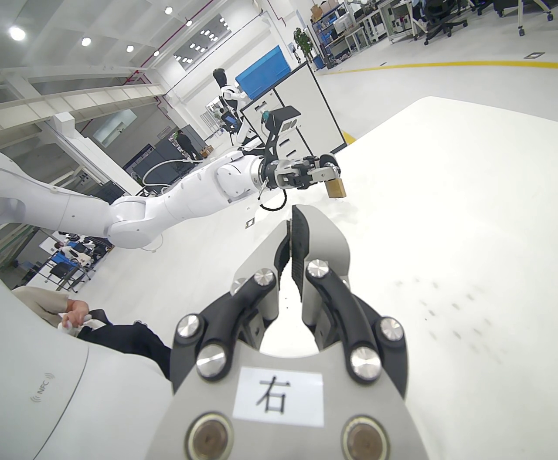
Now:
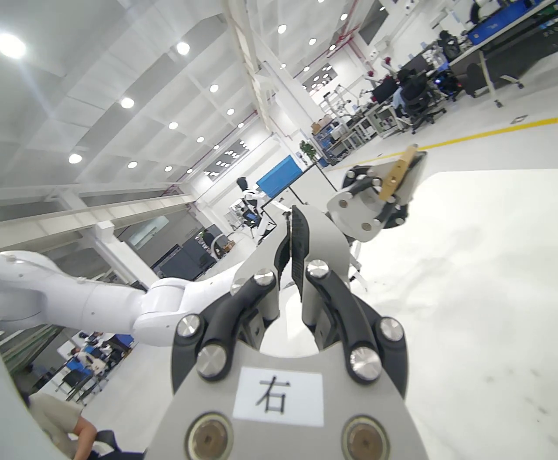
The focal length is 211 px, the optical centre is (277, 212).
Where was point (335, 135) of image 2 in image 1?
[339, 28]
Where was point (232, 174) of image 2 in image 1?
[209, 63]
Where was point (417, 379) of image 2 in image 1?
hidden
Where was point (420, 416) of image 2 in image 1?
hidden
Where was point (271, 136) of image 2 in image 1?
[260, 16]
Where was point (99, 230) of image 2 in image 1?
[58, 123]
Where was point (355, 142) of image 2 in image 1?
[360, 41]
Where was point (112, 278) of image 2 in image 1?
[83, 177]
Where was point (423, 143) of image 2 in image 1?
[433, 58]
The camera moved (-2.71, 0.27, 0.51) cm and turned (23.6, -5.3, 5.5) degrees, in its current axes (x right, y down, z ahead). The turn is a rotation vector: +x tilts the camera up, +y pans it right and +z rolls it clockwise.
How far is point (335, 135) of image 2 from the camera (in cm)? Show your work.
Match in image 1: (339, 28)
Lens distortion: small
With the camera's turn undone = (339, 28) rotated by (-23.6, 5.3, -5.5) degrees = (334, 138)
Shift in y = 138 - 135 = 3 px, too small to triangulate
Depth by eye: about 594.7 cm
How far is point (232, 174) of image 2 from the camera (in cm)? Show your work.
Match in image 1: (209, 63)
Lens distortion: small
With the camera's turn undone = (209, 63) rotated by (-23.6, 5.3, -5.5) degrees = (232, 175)
Shift in y = 175 - 174 = 1 px, too small to triangulate
Depth by eye: about 674.5 cm
